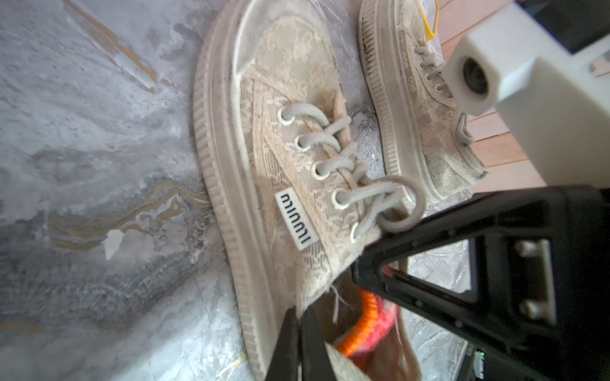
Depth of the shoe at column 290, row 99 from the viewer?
~12.8 centimeters

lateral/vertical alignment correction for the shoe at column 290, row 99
left 0.5 centimeters; up 7.8 centimeters

